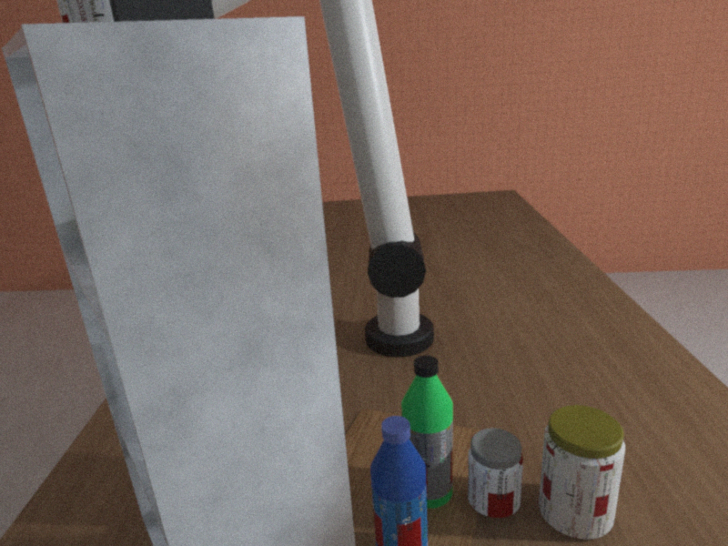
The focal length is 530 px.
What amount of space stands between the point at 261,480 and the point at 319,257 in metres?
0.20

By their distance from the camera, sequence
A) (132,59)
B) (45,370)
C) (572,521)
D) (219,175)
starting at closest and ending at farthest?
(132,59) < (219,175) < (572,521) < (45,370)

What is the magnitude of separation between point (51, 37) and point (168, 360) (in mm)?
211

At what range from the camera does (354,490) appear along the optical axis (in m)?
0.74

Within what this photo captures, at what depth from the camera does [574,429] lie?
0.62m

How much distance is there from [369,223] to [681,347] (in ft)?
2.11

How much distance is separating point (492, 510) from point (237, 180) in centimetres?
53.1

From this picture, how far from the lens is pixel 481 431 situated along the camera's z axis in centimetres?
69.0

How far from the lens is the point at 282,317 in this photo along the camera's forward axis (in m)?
0.42

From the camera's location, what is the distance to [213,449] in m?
0.42

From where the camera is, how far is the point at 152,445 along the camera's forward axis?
1.274 ft

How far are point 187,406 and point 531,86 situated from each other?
2.62 metres

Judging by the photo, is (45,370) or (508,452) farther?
(45,370)

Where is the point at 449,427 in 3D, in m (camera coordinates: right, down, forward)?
(0.106, 0.192, 0.664)

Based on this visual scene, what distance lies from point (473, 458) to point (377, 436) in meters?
0.21

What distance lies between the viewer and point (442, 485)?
27.14 inches

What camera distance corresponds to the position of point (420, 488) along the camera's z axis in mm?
572

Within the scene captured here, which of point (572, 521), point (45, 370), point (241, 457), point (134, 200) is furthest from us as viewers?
point (45, 370)

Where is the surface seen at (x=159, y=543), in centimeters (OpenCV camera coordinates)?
(-25.6, 34.0, 66.9)

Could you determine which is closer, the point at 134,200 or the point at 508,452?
the point at 134,200

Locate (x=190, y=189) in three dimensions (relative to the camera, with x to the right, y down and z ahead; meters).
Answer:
(-0.114, -0.055, 0.351)

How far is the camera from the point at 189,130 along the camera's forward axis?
1.117ft
